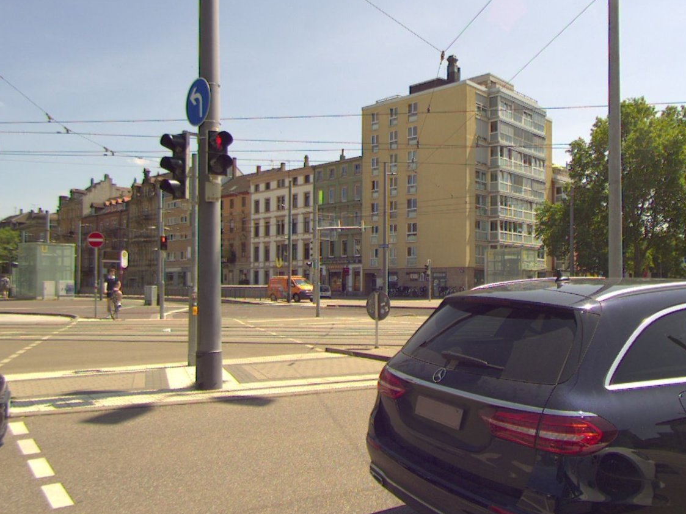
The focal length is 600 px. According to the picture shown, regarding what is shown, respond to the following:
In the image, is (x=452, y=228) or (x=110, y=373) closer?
(x=110, y=373)

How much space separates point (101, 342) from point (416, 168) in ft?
192

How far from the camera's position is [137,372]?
9077mm

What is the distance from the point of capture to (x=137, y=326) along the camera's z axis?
59.2ft

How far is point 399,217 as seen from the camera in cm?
7073

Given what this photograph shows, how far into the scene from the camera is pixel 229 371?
898 cm

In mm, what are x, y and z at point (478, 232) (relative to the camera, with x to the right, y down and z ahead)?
(15114, -2578, 66672)

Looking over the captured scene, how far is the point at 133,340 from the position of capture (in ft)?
45.4

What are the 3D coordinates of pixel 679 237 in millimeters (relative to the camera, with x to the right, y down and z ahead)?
(33753, -1840, 58359)

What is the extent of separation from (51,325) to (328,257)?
2408 inches

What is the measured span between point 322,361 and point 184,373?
2353 millimetres

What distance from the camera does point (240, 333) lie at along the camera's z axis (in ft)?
51.4

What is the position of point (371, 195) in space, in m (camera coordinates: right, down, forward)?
(3.50, -7.26, 74.16)

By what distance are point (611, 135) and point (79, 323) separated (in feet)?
53.6

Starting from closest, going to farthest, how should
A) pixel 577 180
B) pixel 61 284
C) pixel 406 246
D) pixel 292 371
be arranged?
pixel 292 371 → pixel 61 284 → pixel 577 180 → pixel 406 246

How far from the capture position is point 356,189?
76.0 metres

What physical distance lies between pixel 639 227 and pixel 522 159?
1730cm

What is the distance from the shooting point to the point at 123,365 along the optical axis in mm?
10032

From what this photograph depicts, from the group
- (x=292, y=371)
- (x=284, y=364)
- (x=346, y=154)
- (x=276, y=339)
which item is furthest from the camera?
(x=346, y=154)

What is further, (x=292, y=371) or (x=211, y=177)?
(x=292, y=371)

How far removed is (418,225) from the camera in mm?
68728

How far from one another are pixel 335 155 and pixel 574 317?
7712cm
